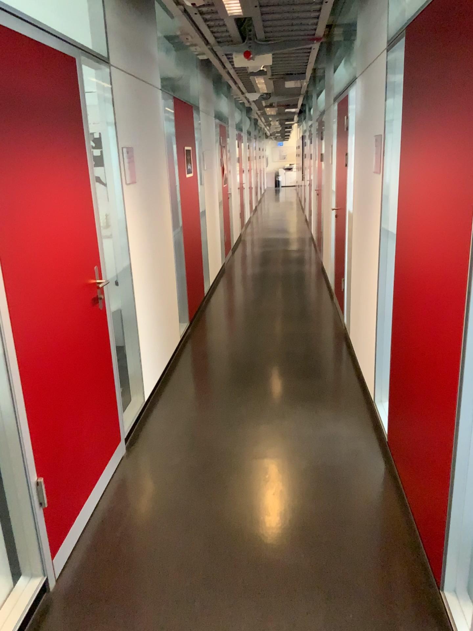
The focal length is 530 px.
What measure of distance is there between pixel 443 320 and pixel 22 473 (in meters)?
1.63

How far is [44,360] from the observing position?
2.05 m

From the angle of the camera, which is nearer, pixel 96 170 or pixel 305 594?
pixel 305 594

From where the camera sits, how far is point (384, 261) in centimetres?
286

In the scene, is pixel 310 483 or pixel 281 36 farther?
pixel 281 36

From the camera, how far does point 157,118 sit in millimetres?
4008

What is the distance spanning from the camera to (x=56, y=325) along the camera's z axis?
216 cm

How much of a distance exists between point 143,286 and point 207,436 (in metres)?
1.08

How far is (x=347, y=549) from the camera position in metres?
2.23

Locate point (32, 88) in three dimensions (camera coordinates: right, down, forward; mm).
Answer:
(-771, -833, 1993)

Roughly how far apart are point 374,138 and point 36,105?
6.67 ft

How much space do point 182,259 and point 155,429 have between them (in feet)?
6.61

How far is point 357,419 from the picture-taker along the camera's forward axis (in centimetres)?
333

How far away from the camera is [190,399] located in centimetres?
370

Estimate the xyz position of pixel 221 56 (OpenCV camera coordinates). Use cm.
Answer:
(-9, -172, 359)

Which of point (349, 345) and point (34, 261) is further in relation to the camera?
point (349, 345)

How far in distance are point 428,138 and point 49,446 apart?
6.13 feet

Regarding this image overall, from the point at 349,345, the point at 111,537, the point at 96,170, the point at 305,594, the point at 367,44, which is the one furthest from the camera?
the point at 349,345

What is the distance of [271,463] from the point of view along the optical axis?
9.48ft

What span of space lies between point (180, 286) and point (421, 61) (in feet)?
10.3

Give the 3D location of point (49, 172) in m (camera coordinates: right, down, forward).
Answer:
(-0.75, -0.55, 2.12)

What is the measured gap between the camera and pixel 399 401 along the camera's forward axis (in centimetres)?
261

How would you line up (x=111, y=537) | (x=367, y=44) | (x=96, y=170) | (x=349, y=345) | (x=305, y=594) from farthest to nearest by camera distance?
(x=349, y=345) > (x=367, y=44) > (x=96, y=170) > (x=111, y=537) > (x=305, y=594)
